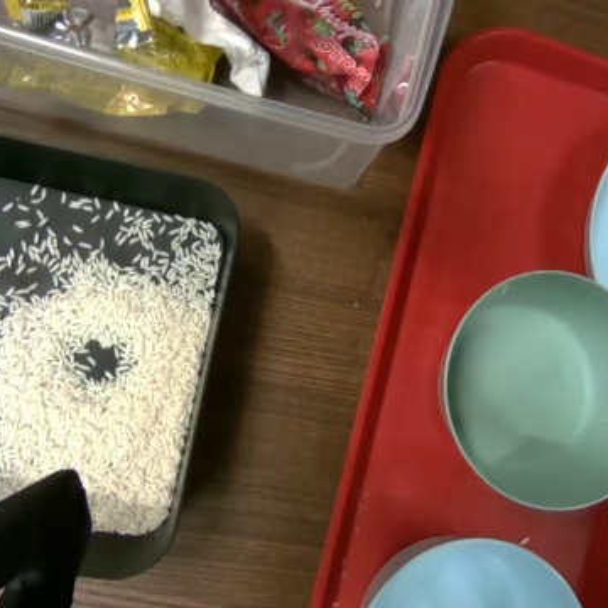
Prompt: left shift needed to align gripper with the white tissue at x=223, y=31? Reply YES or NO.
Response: YES

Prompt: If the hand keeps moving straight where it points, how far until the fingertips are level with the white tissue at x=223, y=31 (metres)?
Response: Estimated 0.246 metres.

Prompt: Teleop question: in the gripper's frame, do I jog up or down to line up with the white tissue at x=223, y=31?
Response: Go up.

